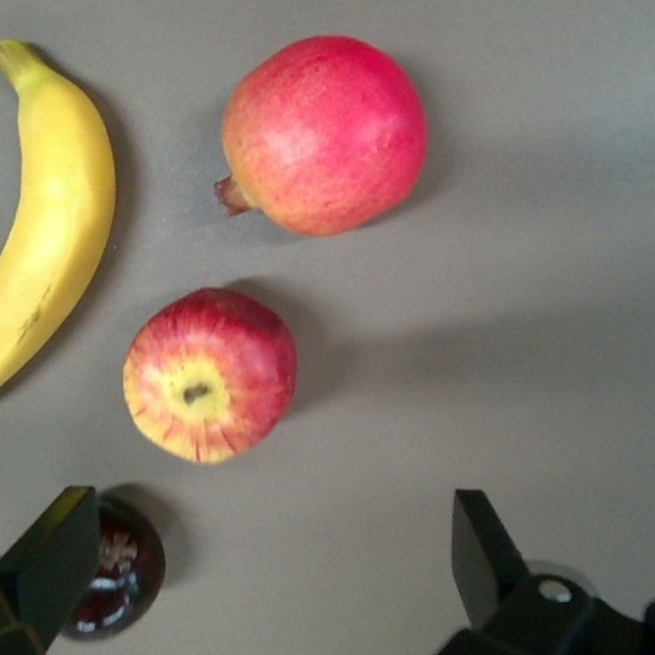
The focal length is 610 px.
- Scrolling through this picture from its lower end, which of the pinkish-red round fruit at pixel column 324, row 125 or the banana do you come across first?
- the banana
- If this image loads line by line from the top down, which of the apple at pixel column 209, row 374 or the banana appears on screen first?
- the banana
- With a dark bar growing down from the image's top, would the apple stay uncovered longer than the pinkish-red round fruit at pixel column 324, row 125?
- yes
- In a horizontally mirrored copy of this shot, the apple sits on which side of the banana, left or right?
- left
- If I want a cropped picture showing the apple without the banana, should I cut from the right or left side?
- left
